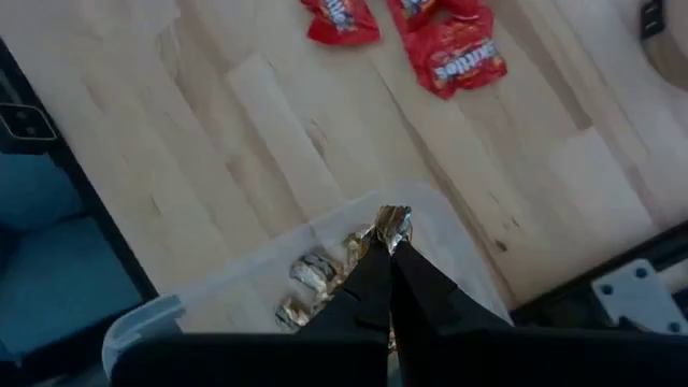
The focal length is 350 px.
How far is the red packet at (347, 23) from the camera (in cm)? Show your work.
True span ≈ 6.0 cm
Edges: (312, 23), (375, 23)
Span in pixels = 375 - 312 = 63 px
Distance from the camera = focal length * true span / span in pixels = 350 * 6.0 / 63 = 33.3 cm
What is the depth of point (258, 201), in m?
0.368
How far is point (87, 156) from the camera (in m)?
0.391
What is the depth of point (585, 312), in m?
0.275
